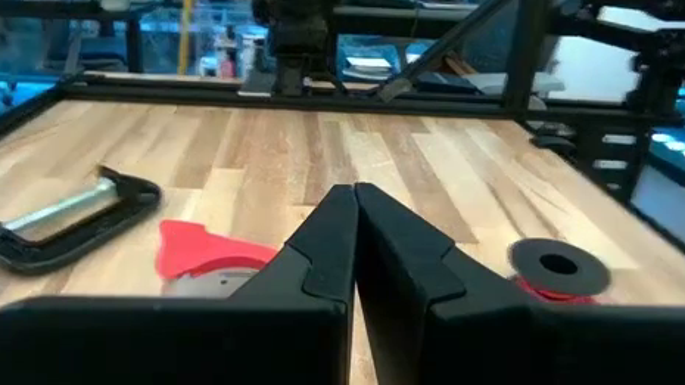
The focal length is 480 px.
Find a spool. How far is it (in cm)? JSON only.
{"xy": [564, 276], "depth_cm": 33.6}
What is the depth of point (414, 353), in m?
0.062
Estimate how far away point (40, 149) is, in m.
0.579
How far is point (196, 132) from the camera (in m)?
0.656
